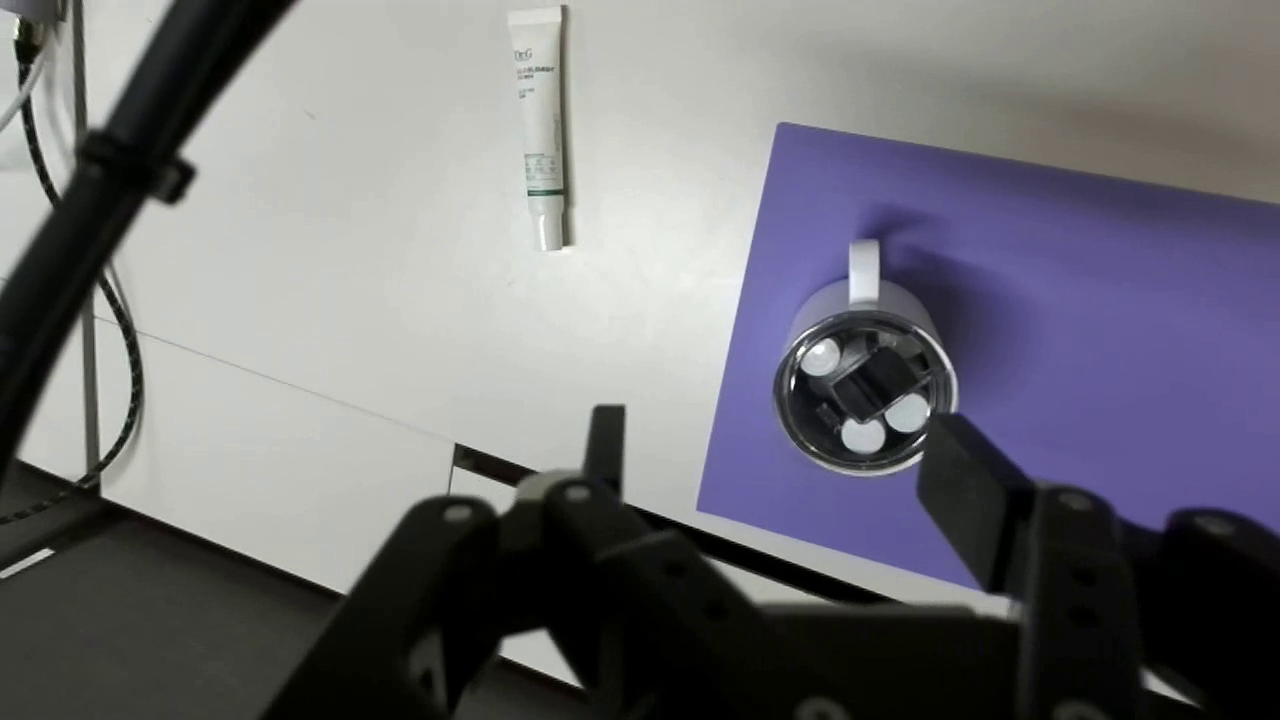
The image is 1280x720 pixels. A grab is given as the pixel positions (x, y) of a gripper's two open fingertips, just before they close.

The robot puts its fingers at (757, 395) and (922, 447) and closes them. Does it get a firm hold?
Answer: Yes

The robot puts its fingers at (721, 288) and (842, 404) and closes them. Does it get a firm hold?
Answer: No

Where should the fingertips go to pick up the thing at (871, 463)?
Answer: [[794, 315], [929, 423]]

